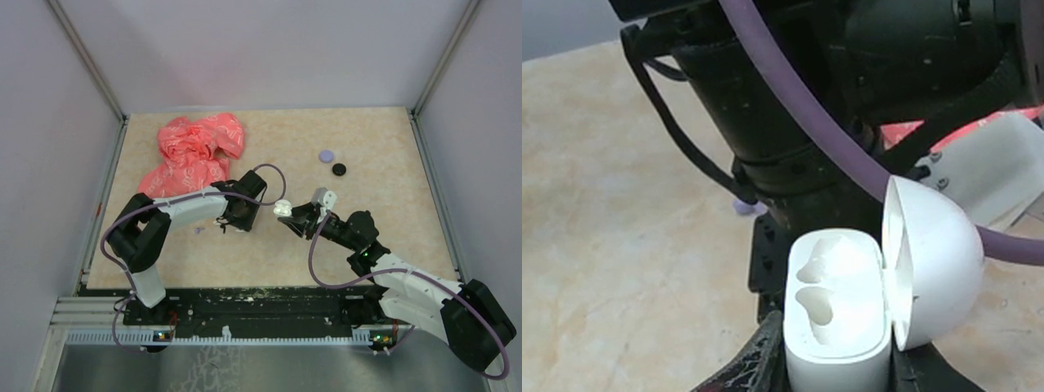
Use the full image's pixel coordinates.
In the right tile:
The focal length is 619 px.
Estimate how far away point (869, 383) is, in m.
0.113
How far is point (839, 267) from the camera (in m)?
0.131
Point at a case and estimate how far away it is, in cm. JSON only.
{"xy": [837, 332], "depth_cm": 11.4}
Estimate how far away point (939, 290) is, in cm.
11.0
